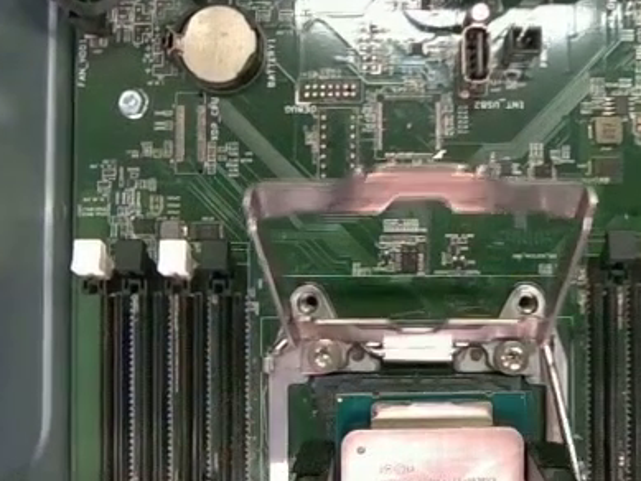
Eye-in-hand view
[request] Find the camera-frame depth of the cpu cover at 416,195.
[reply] Around 6.6 inches
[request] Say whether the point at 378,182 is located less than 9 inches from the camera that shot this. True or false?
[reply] True
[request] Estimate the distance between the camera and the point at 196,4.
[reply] Around 6.9 inches
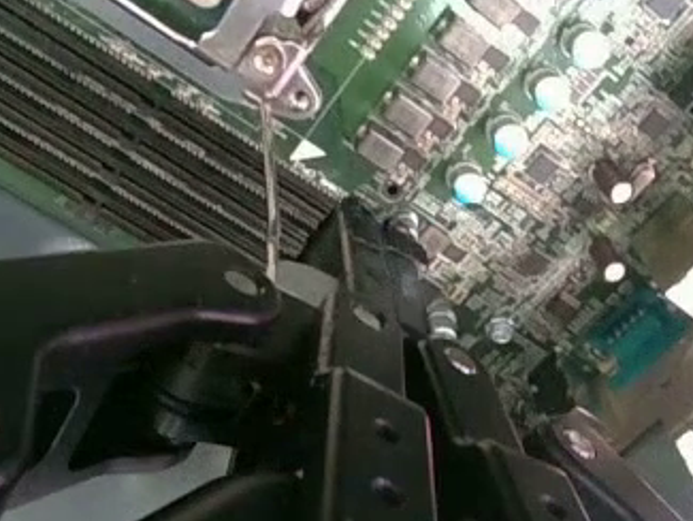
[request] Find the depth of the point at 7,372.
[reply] Around 2.9 inches
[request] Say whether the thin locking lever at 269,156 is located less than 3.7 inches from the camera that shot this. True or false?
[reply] False
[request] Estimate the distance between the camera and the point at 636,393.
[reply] Around 8.9 inches
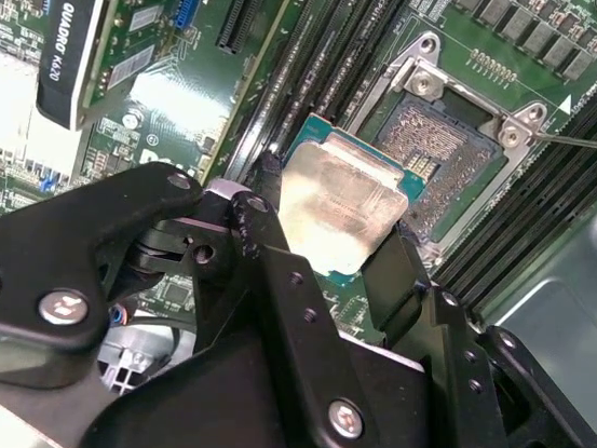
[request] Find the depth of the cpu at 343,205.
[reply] Around 5.6 inches
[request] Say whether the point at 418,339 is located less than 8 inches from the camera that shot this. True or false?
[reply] True
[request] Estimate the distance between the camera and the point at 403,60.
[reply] Around 6.6 inches
